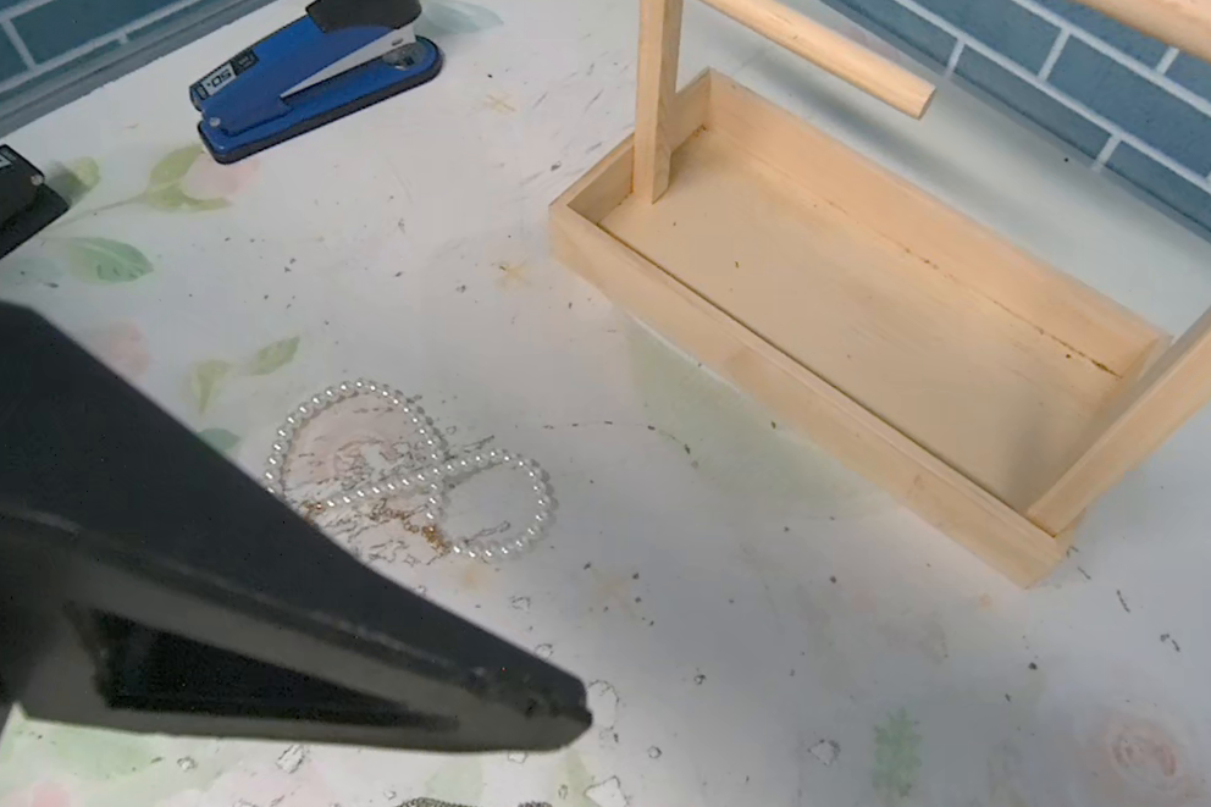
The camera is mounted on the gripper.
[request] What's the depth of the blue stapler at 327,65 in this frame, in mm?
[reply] 510
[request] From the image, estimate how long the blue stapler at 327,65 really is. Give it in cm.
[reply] 14.4
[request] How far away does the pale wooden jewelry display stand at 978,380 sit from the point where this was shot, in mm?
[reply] 460
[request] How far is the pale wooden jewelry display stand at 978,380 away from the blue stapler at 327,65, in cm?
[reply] 42.7
